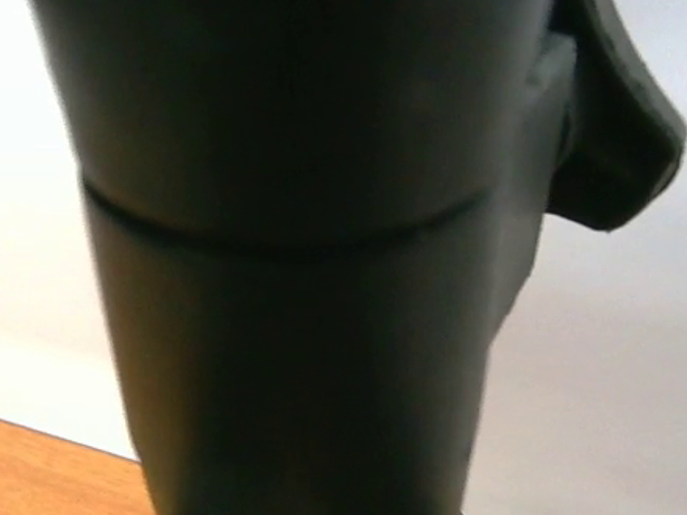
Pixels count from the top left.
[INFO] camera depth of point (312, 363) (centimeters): 4.7
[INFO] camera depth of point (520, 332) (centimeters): 31.2
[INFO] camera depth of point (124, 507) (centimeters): 46.6
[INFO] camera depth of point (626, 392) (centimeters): 31.6
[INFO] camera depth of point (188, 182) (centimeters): 4.2
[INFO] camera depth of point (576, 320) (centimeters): 29.9
